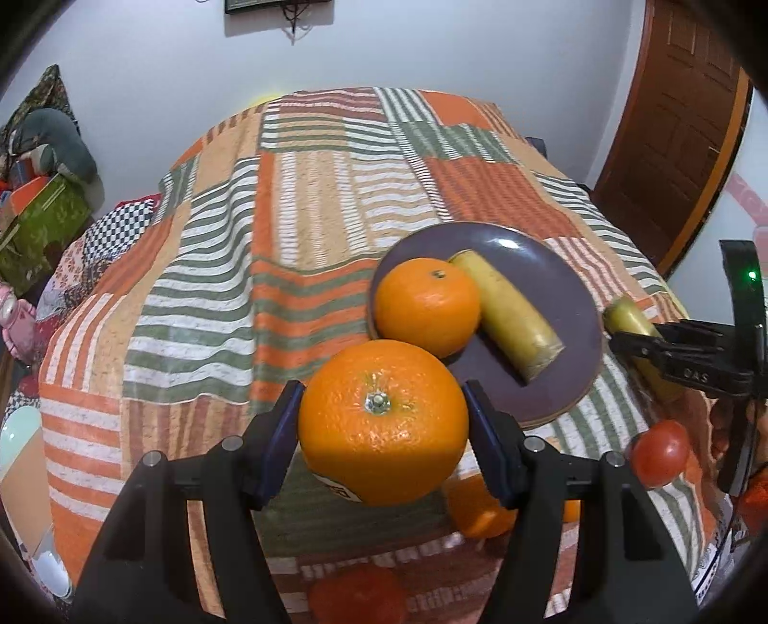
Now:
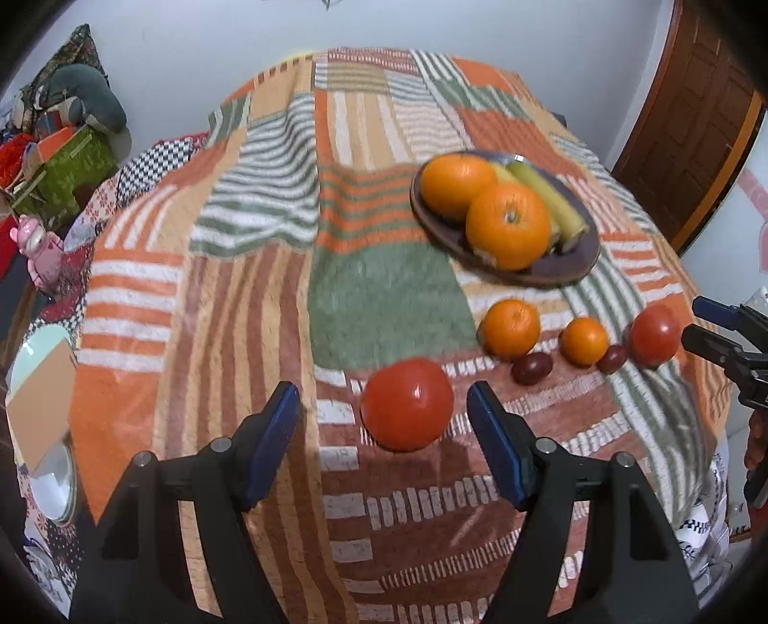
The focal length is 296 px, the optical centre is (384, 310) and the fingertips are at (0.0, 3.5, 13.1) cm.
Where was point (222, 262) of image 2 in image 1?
[159, 407]
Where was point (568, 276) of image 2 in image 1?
[561, 408]
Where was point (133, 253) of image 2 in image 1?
[71, 394]
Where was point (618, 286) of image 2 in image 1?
[623, 393]
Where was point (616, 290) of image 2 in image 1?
[620, 398]
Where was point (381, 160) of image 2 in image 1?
[334, 248]
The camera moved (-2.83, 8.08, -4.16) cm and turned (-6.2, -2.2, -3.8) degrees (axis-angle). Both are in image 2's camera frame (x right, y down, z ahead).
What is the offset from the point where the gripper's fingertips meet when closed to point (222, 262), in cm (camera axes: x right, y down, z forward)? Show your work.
Match in image 1: (159, 407)
Lens distortion: too large to triangulate
Depth by eye ≈ 21.2 cm
Right of the camera ≈ -13.2 cm
Down from the camera ≈ -3.9 cm
Offset = (right, down, depth) - fingertips = (-13.2, -3.9, 21.2) - (0.0, 3.5, 13.1) = (-13.2, -7.4, 8.1) cm
Between the fingers? no
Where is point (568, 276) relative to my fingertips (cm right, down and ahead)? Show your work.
Match in image 1: (561, 408)
Lens distortion: too large to triangulate
Depth by eye ≈ 20.3 cm
Right of the camera ≈ 14.7 cm
Down from the camera ≈ -2.7 cm
Offset = (right, down, depth) - fingertips = (14.7, -2.7, 20.3) - (0.0, 3.5, 13.1) = (14.7, -6.2, 7.2) cm
Between the fingers? no
